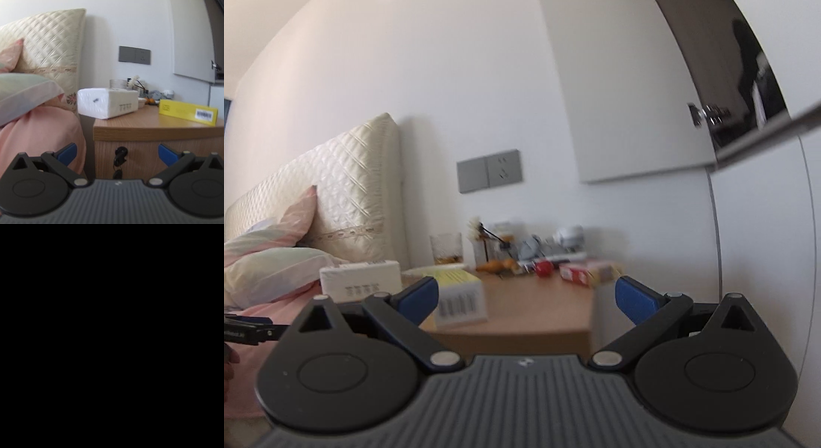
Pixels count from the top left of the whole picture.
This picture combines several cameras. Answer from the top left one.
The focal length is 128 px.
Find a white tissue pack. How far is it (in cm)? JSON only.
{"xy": [106, 103], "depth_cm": 23.3}
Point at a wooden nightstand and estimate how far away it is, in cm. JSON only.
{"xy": [165, 127], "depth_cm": 21.4}
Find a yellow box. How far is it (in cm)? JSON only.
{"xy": [187, 112], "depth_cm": 27.9}
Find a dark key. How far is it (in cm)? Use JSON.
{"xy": [119, 155], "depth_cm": 19.7}
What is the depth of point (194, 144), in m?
0.236
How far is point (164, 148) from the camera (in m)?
0.122
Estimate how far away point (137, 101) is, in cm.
33.7
